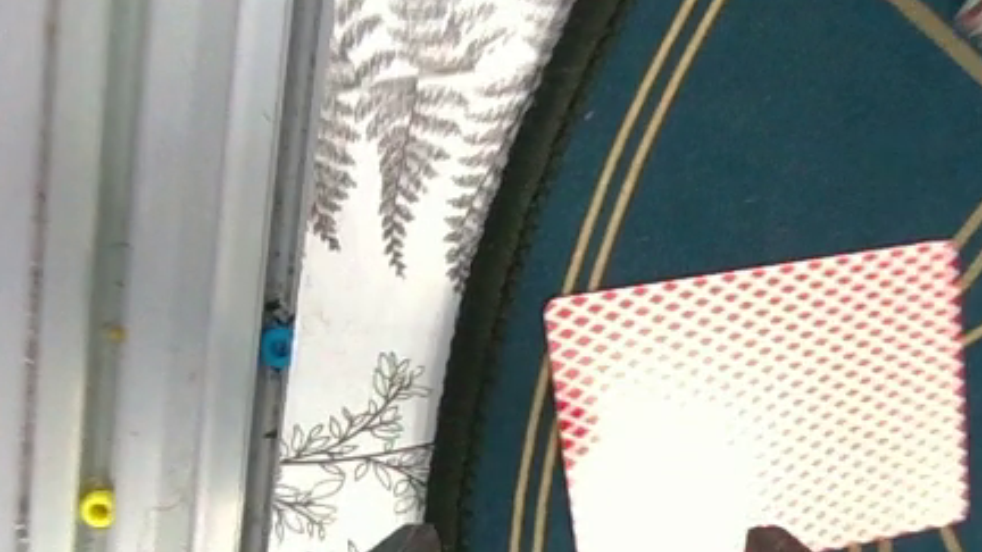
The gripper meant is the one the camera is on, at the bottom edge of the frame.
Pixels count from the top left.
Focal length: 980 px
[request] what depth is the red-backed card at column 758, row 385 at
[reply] 201 millimetres
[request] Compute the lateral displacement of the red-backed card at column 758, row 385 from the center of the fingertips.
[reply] 32 millimetres right
